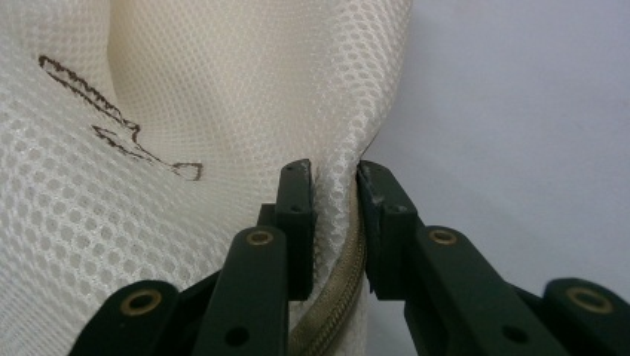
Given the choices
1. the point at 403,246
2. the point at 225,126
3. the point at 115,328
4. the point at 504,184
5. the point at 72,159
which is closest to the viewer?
the point at 115,328

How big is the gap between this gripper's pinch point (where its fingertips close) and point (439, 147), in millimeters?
72

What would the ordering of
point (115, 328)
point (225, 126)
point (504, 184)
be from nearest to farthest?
point (115, 328) → point (504, 184) → point (225, 126)

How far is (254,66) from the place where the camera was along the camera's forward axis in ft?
0.571

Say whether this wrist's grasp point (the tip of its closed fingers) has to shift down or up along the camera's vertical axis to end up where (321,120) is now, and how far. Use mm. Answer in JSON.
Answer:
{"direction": "up", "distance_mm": 28}

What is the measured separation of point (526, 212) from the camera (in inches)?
5.47

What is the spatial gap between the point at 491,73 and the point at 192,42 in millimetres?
163

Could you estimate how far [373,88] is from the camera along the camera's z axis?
0.111 meters

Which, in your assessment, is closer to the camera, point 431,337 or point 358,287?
point 431,337

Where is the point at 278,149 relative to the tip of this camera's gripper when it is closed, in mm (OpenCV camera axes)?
(-26, -20, 40)

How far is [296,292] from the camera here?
7.9cm

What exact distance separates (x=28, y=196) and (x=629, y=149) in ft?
0.745

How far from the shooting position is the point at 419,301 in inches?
2.73

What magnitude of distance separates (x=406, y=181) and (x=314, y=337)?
0.096m

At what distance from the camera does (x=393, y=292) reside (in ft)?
0.258

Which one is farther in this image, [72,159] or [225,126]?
[225,126]

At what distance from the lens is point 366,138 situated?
0.101 meters

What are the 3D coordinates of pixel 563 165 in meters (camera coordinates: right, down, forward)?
(0.112, -0.005, 0.143)

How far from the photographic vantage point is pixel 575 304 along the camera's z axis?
5.5cm

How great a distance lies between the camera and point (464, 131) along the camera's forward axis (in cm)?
15.9

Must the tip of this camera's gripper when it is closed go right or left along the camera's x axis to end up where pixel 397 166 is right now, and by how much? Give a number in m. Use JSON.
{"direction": "right", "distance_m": 0.032}

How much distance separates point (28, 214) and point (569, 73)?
22.9 cm

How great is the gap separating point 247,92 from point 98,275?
11.2cm

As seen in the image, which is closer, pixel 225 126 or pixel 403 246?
pixel 403 246

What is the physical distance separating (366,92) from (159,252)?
84mm

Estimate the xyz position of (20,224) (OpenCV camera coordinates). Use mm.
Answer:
(-84, 14, 92)

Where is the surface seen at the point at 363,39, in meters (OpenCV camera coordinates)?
(0.019, -0.053, 0.123)
